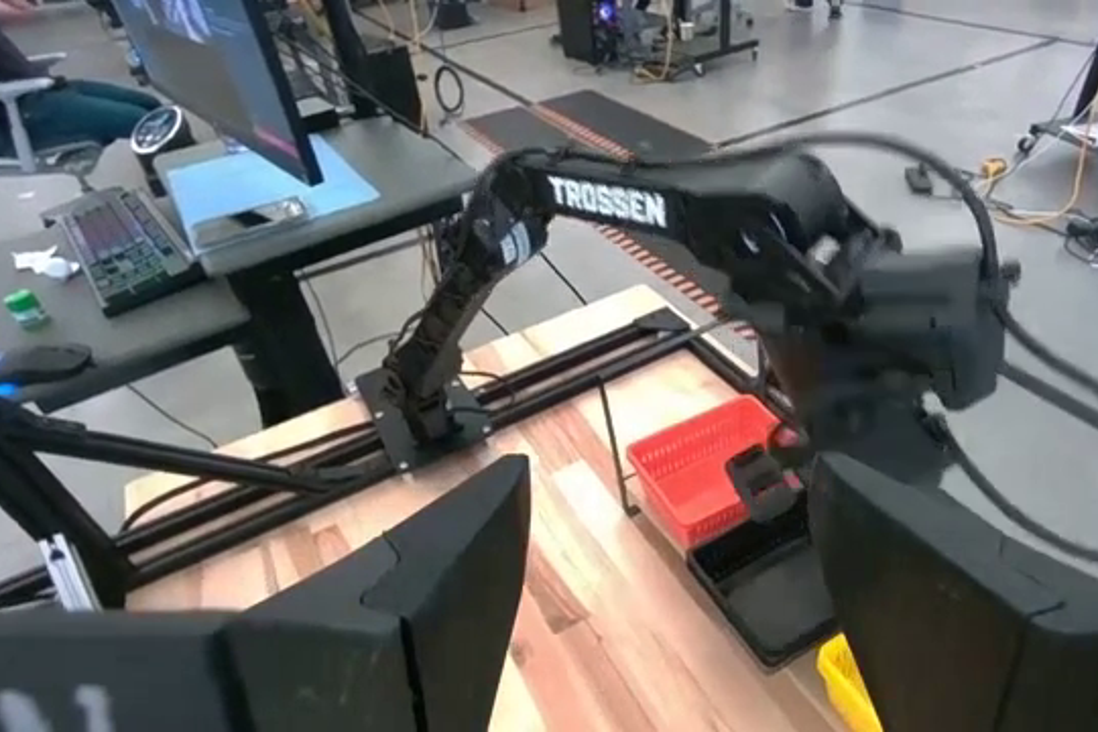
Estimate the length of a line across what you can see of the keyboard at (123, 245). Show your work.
Physical size ≈ 16.2 cm
Edge pixels: (83, 272), (159, 222)
Size in the image = √((159 − 83)² + (272 − 222)²) = 91 px
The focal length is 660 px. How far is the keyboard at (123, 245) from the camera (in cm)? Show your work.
Distance = focal length × physical size / size in the image = 660 × 16.2 / 91 = 117.5 cm
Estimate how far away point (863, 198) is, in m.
3.338
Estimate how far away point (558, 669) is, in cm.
60.1
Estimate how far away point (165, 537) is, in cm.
74.6
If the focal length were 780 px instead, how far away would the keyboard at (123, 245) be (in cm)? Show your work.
Distance = focal length × physical size / size in the image = 780 × 16.2 / 91 = 138.9 cm
